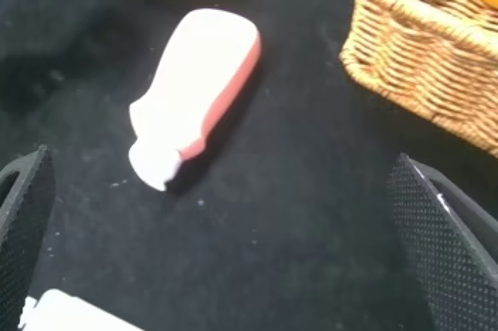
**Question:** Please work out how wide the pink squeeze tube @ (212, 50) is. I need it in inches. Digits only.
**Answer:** 1.9

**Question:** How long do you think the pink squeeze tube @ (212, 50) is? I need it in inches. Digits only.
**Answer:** 4.5

